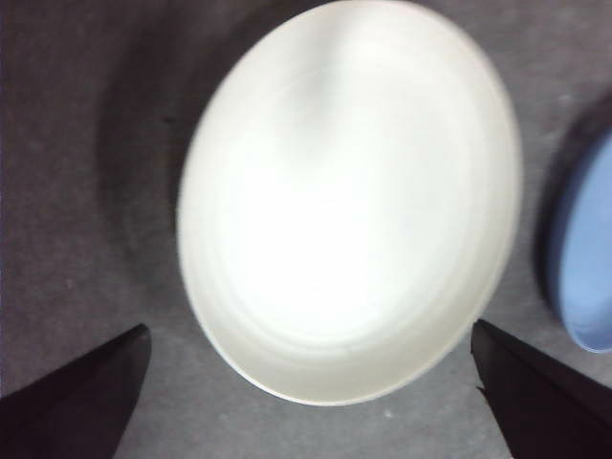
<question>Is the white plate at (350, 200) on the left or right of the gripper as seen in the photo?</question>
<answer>Right</answer>
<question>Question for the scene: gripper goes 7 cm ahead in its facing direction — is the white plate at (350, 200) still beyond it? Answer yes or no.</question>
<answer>Yes</answer>
